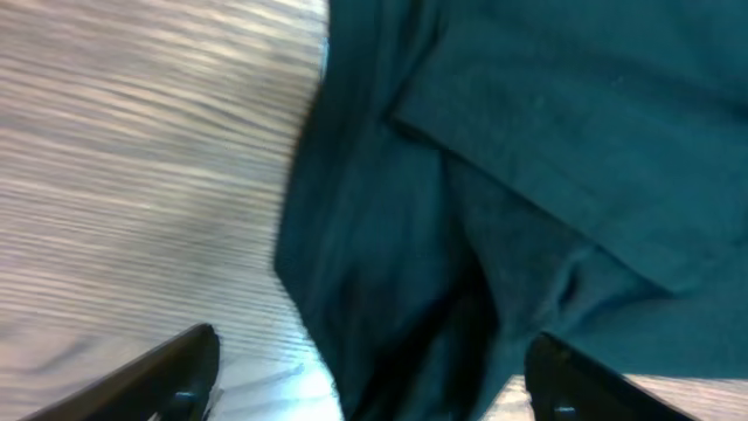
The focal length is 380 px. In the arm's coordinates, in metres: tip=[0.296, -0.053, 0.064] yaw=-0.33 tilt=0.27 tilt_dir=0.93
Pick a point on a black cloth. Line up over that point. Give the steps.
Black cloth: at (518, 198)
Where the gripper would land: (359, 256)
Offset right in the image ≈ 0.069 m
Offset up in the image ≈ 0.026 m
Image right, in the arm's axes = (cos(yaw), sin(yaw)) = (cos(-0.33), sin(-0.33)) = (0.946, -0.324)
Image up, in the arm's axes = (-sin(yaw), cos(yaw)) = (0.324, 0.946)
Move = offset right * image right + offset up * image up = 0.069 * (0.946, -0.324) + 0.026 * (0.324, 0.946) = (0.074, 0.002) m
New position = tip + move = (0.296, -0.053) + (0.074, 0.002) = (0.370, -0.051) m
Length of the move = sqrt(0.074^2 + 0.002^2) = 0.074 m
Lined up before the move (within 0.02 m)? 0.074 >= 0.02, so no
